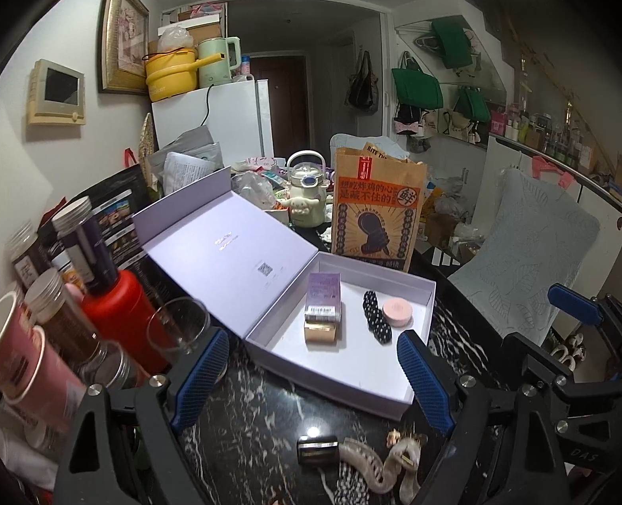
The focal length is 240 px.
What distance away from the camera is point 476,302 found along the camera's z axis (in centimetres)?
71.7

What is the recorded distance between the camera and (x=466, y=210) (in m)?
1.744

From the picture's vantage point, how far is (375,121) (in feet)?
6.357

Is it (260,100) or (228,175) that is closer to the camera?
(228,175)

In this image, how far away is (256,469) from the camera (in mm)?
193

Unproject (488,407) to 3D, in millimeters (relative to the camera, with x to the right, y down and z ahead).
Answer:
(58, 49, 51)

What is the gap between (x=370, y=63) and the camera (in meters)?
1.705

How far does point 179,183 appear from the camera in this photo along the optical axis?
522 millimetres

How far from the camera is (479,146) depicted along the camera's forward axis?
163.3 cm

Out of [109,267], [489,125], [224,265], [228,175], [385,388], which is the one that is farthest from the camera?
[489,125]

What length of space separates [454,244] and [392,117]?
44.66 inches

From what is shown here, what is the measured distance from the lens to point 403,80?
142.2 cm

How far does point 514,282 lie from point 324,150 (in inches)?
126.14

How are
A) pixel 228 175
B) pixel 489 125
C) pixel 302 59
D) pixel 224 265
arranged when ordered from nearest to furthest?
pixel 224 265, pixel 228 175, pixel 489 125, pixel 302 59

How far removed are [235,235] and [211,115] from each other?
757mm

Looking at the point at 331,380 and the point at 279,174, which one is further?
the point at 279,174

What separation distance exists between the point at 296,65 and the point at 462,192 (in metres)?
3.068

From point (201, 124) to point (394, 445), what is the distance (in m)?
1.107

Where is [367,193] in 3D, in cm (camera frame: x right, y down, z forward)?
(9.1, -9.6, 38.1)

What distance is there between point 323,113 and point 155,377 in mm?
3614

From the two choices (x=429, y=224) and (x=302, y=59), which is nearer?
(x=429, y=224)

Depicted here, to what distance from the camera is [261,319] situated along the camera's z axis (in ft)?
1.056

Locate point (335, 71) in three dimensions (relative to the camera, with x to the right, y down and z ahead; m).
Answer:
(0.300, -2.245, 2.397)
